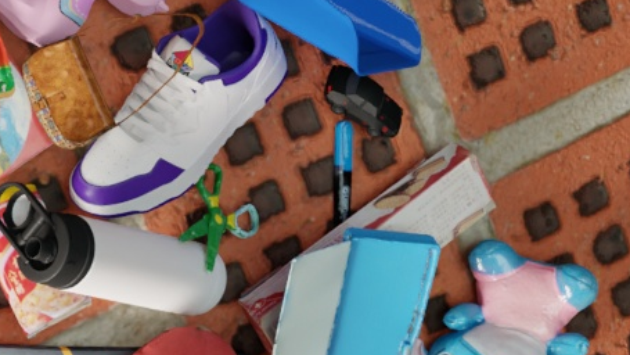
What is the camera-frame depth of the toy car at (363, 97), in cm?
123.1
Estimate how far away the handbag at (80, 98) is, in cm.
106.1
